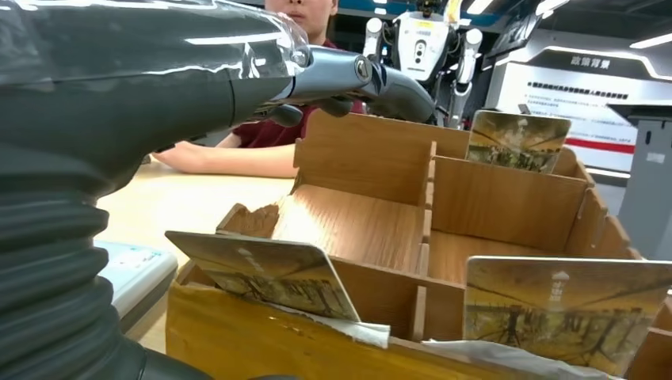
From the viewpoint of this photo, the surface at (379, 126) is 243 mm away.
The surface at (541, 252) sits 218 mm from the camera.
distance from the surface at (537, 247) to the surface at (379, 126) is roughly 132 mm
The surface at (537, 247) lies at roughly 220 mm from the camera.
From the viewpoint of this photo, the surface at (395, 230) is 227 mm away.
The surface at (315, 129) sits 253 mm from the camera.
